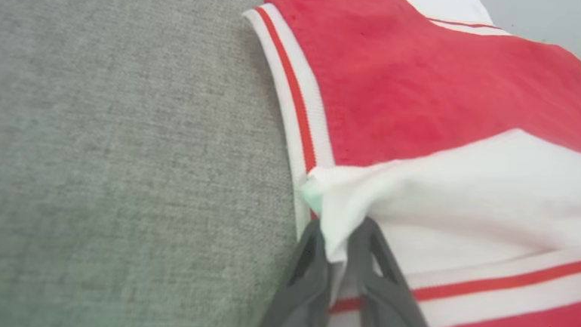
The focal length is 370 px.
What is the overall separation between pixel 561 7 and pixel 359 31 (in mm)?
518

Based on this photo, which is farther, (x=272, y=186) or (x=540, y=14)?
(x=540, y=14)

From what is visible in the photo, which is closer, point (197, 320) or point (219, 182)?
point (197, 320)

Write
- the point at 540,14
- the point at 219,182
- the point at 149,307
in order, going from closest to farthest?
the point at 149,307 → the point at 219,182 → the point at 540,14

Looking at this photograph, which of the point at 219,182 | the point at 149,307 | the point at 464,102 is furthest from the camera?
the point at 464,102

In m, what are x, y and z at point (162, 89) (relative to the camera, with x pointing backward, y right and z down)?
(-0.117, -0.038, -0.022)

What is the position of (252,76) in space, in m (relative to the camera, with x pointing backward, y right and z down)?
(-0.131, -0.013, -0.030)

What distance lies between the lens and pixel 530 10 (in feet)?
1.600

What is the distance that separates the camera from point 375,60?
0.471 ft

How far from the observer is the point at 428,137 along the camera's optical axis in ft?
0.404

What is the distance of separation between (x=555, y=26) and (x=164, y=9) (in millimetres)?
594

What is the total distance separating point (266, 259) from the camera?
0.095 meters

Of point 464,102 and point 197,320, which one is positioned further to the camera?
point 464,102

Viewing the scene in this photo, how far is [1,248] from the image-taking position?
0.270 feet

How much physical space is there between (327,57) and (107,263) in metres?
0.095

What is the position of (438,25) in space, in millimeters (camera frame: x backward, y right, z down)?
(-198, 83, -78)

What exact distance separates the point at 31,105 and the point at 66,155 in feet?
0.060

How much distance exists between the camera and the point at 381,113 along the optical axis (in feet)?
0.418

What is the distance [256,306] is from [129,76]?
77 mm

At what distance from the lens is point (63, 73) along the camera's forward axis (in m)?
0.111

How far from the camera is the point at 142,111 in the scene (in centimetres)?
11.1

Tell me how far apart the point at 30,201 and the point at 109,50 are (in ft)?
0.176

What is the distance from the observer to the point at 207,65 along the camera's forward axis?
129 millimetres
